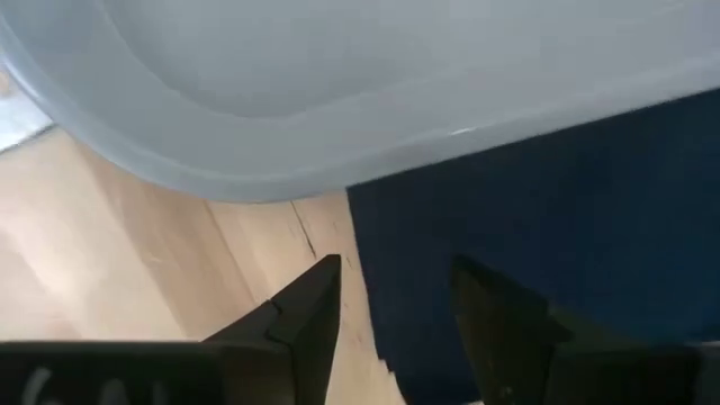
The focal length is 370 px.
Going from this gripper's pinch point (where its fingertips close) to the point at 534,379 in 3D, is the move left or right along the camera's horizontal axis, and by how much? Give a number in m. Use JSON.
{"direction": "right", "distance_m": 0.020}

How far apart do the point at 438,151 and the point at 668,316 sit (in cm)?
13.3

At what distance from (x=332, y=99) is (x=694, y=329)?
7.03 inches

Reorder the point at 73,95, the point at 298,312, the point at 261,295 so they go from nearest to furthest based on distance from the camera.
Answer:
the point at 298,312
the point at 73,95
the point at 261,295

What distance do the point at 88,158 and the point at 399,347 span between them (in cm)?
14.1

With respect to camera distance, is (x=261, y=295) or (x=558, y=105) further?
(x=261, y=295)

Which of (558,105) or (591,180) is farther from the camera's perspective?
(591,180)

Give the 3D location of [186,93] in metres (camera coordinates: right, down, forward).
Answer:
(-0.054, -0.034, 0.113)

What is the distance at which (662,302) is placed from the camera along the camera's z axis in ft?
0.493

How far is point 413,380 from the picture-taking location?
0.166 m

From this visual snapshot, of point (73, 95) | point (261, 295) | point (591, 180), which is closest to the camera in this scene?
point (73, 95)

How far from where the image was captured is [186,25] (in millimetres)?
110

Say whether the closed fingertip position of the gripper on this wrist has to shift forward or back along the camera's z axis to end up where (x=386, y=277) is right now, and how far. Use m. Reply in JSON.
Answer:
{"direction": "forward", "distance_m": 0.037}

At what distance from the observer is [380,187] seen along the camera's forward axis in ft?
0.430

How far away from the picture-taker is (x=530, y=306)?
72 mm

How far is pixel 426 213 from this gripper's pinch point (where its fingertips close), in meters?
0.032

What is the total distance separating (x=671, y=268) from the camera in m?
0.144

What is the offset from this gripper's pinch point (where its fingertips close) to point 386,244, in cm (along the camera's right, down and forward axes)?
(-0.1, -0.3, 3.1)

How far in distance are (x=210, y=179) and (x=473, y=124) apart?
0.077m

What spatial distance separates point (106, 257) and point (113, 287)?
1.4 cm

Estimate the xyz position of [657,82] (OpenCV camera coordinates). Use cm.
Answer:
(8.0, -3.3, 9.9)

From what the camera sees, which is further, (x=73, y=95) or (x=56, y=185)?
(x=56, y=185)

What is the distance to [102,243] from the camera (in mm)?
141

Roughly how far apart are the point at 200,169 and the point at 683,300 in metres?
0.192

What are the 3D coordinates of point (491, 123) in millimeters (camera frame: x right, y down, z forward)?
(36, -23, 102)

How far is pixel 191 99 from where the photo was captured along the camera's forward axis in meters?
0.113

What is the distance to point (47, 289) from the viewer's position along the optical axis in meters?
0.148
